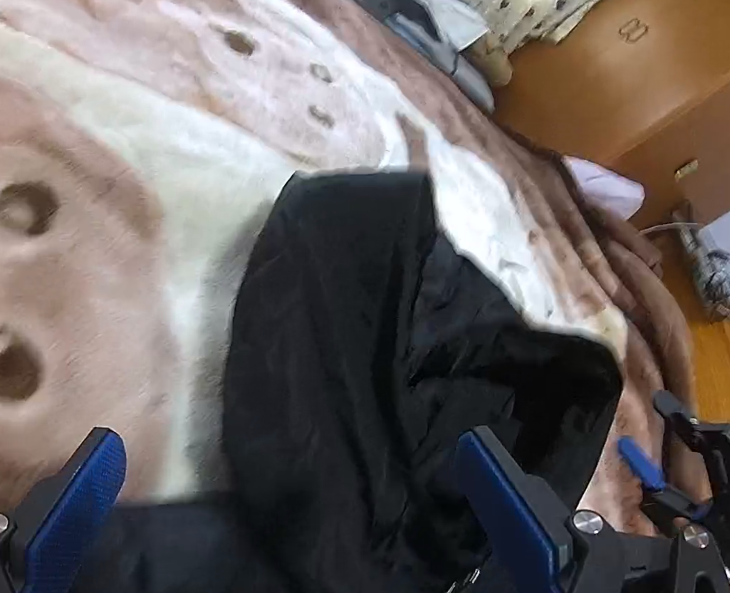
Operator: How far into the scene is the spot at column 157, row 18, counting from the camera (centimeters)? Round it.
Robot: Roughly 30cm.
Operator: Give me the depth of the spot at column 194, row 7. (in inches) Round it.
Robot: Roughly 14in.
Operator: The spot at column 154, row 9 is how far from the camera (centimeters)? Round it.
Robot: Roughly 30cm.
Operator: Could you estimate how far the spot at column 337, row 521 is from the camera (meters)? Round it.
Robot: Roughly 0.17m.
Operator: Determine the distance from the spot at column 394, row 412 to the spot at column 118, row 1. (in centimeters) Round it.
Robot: Roughly 38cm.
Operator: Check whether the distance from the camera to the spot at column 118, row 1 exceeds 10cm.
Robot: Yes.
